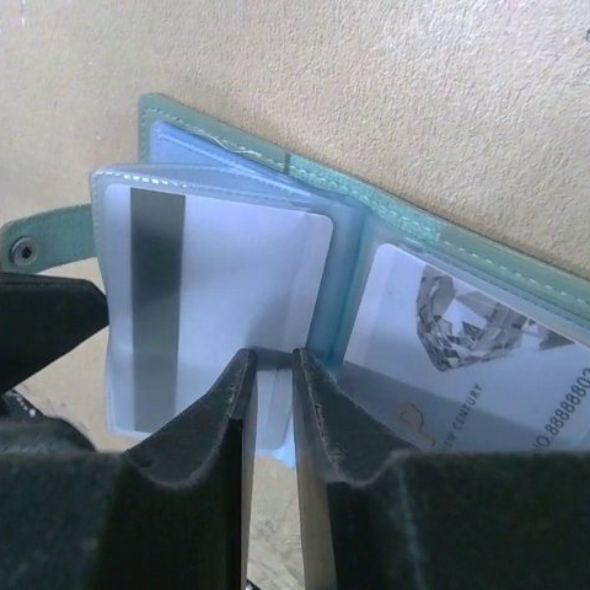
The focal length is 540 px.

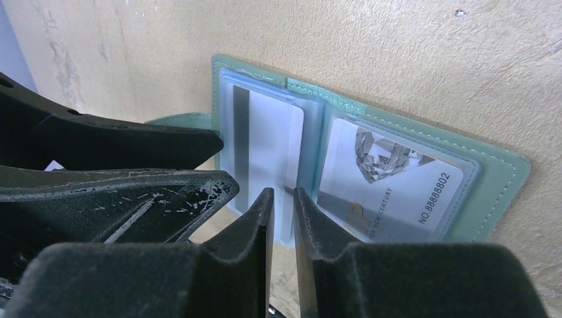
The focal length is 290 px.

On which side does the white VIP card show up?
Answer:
right
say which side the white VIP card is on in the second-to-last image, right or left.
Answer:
right
